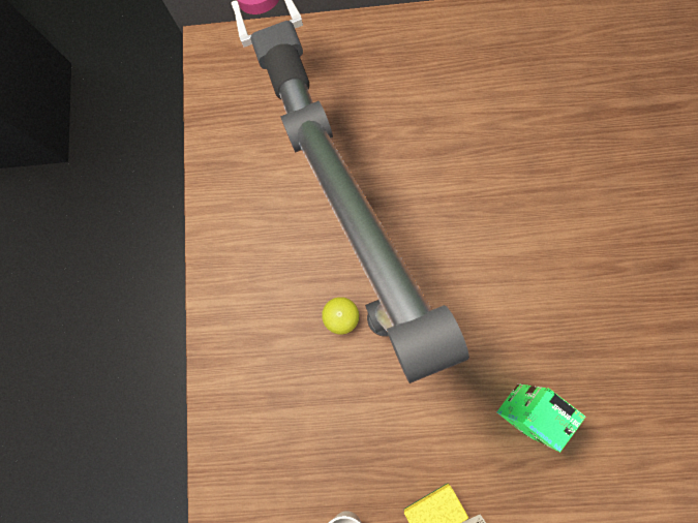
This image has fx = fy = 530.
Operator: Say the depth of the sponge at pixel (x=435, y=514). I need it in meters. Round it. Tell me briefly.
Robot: Close to 0.97 m.
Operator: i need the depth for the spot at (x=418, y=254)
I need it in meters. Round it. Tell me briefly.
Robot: About 1.09 m.
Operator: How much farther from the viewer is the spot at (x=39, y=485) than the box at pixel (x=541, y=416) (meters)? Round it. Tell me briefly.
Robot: The spot at (x=39, y=485) is farther by 0.79 m.
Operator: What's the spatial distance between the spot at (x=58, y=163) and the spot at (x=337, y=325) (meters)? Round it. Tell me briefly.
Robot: Straight line: 1.37 m.
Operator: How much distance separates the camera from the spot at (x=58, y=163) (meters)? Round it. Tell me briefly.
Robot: Around 1.83 m.
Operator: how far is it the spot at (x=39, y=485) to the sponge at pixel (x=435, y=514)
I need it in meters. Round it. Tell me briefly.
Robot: Just about 1.32 m.
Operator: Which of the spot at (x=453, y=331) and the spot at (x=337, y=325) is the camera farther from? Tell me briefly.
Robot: It's the spot at (x=337, y=325).
